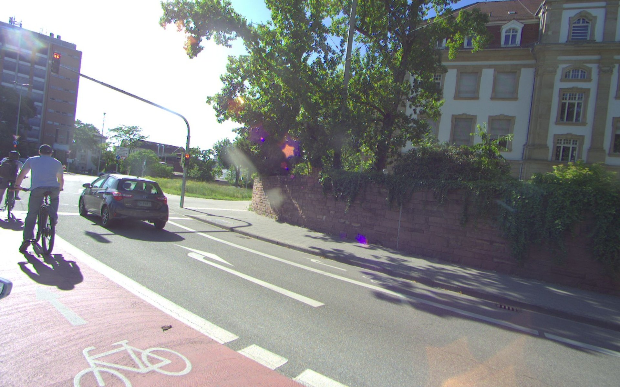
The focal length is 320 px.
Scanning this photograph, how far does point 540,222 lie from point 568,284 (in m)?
1.68

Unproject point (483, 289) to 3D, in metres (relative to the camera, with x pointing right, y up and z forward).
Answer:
(3.86, -1.90, 7.16)

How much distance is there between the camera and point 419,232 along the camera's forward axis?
10.7m

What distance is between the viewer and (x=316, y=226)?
14.4 metres

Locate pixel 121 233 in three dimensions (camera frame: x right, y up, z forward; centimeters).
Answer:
(-515, -82, 865)

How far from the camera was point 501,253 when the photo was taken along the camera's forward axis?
9.21m

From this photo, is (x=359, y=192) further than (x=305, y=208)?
No

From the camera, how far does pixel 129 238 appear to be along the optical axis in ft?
26.3

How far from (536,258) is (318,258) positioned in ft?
19.6

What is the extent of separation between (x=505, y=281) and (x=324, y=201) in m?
7.69

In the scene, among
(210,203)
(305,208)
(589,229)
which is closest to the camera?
(589,229)

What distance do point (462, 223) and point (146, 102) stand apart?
1594cm

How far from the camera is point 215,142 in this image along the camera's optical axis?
58540 mm

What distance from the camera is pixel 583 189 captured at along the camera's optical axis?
818 cm

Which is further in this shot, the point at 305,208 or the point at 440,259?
the point at 305,208

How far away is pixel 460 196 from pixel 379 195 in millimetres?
2856

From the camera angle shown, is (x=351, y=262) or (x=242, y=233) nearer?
(x=351, y=262)

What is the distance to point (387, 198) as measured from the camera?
11.6 m

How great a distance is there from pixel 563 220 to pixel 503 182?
1.94 metres

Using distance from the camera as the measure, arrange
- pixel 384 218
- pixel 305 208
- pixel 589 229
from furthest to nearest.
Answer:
pixel 305 208 > pixel 384 218 > pixel 589 229

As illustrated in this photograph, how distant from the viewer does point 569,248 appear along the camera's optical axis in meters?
8.33

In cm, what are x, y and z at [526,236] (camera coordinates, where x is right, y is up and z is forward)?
(586, -91, 867)

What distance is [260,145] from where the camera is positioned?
17469mm
